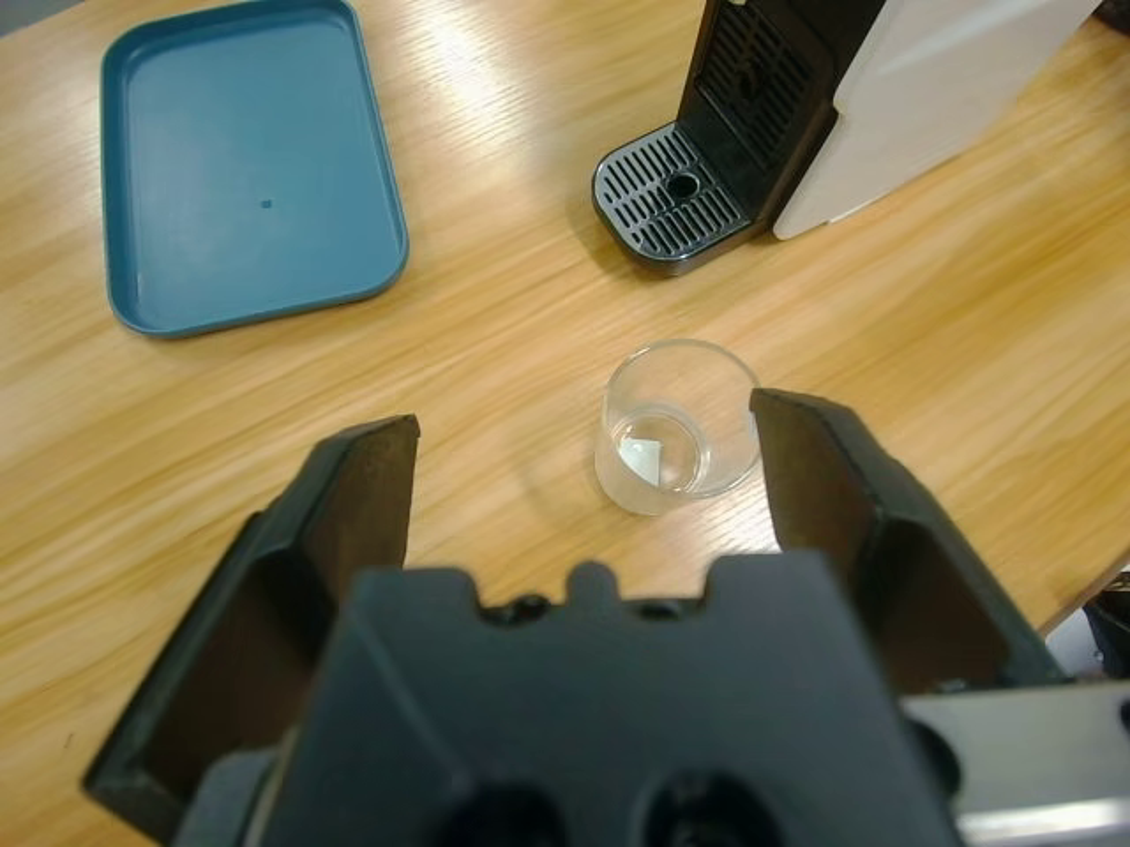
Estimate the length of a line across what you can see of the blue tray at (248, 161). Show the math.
Physical span ≈ 17.3 cm
Edge pixels: (102, 193), (383, 133)
Apparent span = √((383 - 102)² + (193 - 133)²) = 287 px
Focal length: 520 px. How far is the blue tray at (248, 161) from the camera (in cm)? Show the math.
Depth = focal length × physical span / apparent span = 520 × 17.3 / 287 = 31.3 cm
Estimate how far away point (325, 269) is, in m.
0.313
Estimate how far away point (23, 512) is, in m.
0.273
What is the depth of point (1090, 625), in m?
0.280
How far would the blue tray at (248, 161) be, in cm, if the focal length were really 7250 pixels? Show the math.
Depth = focal length × physical span / apparent span = 7250 × 17.3 / 287 = 437.0 cm
